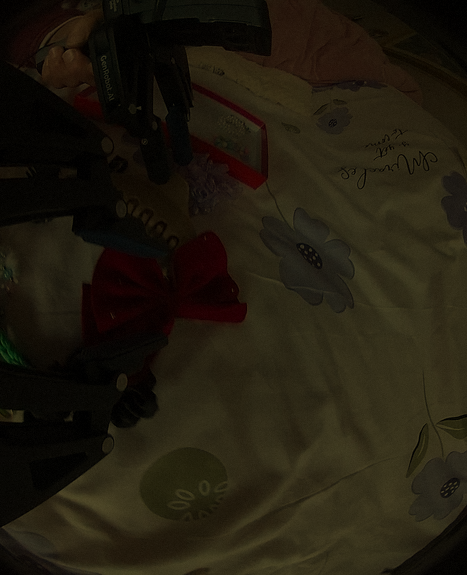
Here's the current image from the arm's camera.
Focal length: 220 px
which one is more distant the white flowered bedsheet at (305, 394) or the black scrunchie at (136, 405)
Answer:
the white flowered bedsheet
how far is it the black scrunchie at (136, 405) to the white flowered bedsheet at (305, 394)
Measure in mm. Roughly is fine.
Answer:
156 mm
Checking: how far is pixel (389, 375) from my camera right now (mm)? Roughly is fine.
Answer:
234 mm
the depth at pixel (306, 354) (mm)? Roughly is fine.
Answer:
208 mm
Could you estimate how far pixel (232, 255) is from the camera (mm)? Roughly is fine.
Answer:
219 mm
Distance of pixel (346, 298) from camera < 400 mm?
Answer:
yes
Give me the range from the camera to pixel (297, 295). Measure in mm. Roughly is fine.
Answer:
239 mm
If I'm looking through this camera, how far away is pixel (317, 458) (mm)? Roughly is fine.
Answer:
167 mm
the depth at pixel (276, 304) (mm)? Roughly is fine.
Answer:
222 mm
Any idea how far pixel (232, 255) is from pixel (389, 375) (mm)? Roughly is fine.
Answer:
282 mm
